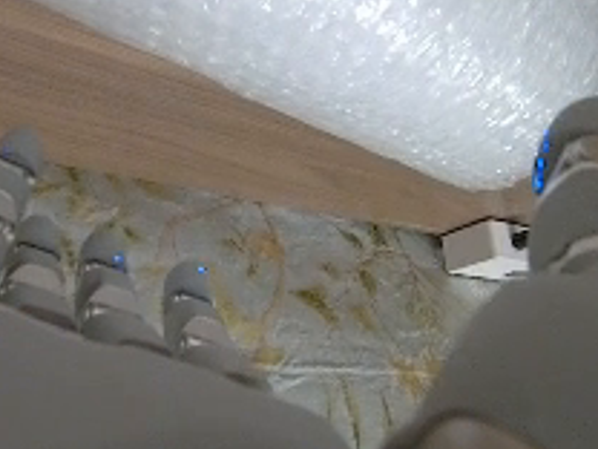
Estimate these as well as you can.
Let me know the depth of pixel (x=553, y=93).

In this image, the depth of pixel (x=553, y=93) is roughly 274 millimeters.

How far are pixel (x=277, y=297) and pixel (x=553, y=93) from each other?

The straight-line distance between pixel (x=277, y=297) and pixel (x=553, y=93) is 359 millimeters.

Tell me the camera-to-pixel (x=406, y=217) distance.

The distance between the lens and pixel (x=406, y=217) is 739 millimeters.

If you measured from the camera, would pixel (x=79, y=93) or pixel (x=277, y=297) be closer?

In the comparison between pixel (x=79, y=93) and pixel (x=277, y=297), the closer to the camera is pixel (x=79, y=93).

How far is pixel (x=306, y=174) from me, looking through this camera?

In this image, the depth of pixel (x=306, y=174) is roughly 601 millimeters.

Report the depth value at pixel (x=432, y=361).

The range from the camera to pixel (x=432, y=361) is 677 millimeters.

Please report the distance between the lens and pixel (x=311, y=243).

Pixel (x=311, y=243) sits 660 millimeters from the camera.

